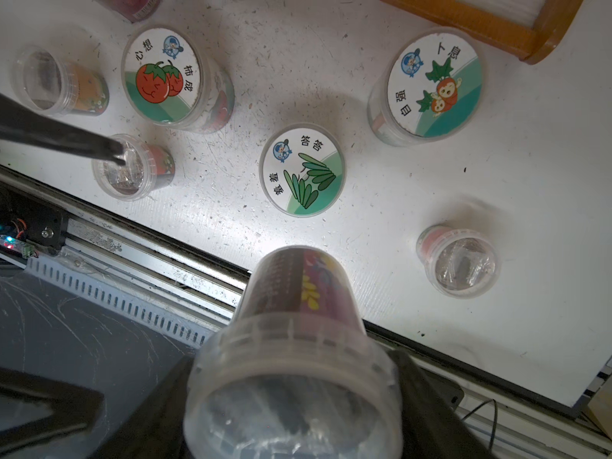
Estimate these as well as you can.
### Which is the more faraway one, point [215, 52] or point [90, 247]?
point [90, 247]

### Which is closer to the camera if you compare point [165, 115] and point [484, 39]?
point [165, 115]

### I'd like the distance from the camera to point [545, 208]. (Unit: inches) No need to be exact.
roughly 13in

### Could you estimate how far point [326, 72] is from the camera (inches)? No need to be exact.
roughly 12in

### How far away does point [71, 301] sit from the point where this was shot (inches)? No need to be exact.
roughly 15in

